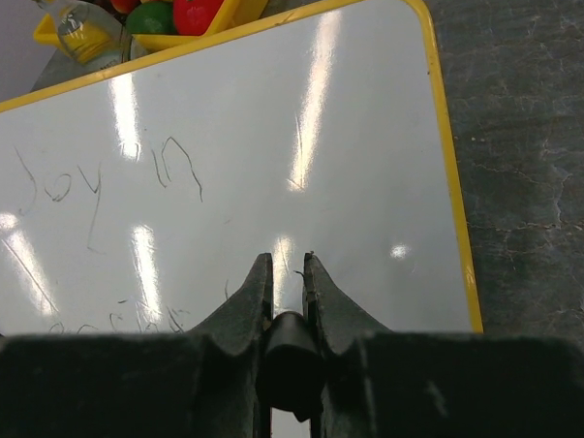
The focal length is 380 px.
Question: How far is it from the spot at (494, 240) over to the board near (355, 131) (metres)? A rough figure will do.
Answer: 0.15 meters

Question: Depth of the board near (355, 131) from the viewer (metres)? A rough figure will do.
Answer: 0.20 meters

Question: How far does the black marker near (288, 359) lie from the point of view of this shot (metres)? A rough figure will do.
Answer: 0.08 meters

